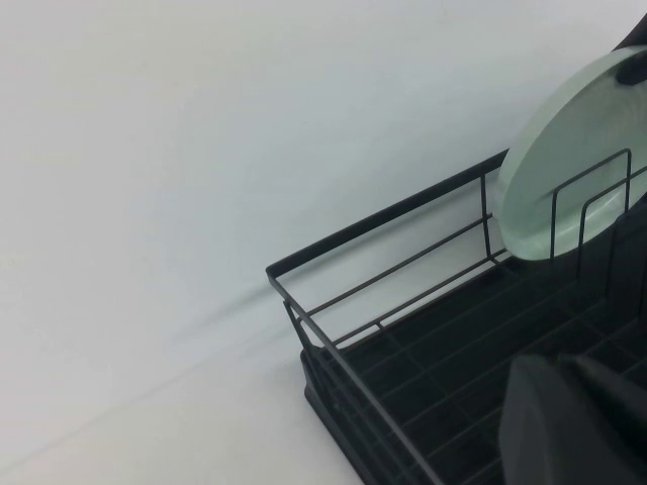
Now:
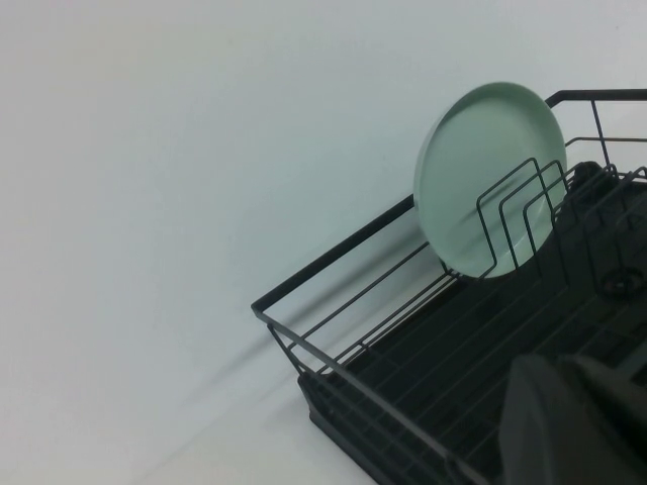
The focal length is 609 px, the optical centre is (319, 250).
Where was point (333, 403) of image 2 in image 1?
[338, 391]
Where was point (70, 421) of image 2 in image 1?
[32, 348]
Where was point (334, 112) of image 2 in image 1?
[411, 40]
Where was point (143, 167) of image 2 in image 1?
[166, 68]
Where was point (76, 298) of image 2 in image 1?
[58, 214]
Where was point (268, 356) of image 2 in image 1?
[269, 306]
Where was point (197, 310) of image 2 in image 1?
[200, 248]
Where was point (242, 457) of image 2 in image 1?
[222, 418]
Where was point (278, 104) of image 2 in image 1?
[348, 17]
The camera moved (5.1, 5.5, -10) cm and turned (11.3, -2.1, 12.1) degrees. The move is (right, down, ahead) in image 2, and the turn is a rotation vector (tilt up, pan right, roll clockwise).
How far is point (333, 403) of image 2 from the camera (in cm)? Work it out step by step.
In image 1: (338, 391)
Lens distortion: small
With the camera's turn undone = (338, 391) rotated by (-11.3, 2.1, -12.1) degrees = (407, 515)
Shift in y = 515 - 403 = 112 px
Pixels from centre = 515 - 250 = 265 px
Depth = (focal length * move down - pixels from centre * move ahead) / shift = (609 * 5.5 - 265 * (-10)) / 112 = (3349.5 - (-2650)) / 112 = 5999.5 / 112 = 53.6 cm
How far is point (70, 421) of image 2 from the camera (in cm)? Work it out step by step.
In image 1: (32, 348)
Lens distortion: small
With the camera's turn undone = (32, 348) rotated by (-11.3, 2.1, -12.1) degrees = (83, 533)
Shift in y = 533 - 421 = 112 px
Pixels from centre = 533 - 250 = 283 px
Depth = (focal length * move down - pixels from centre * move ahead) / shift = (609 * 5.5 - 283 * (-10)) / 112 = (3349.5 - (-2830)) / 112 = 6179.5 / 112 = 55.2 cm
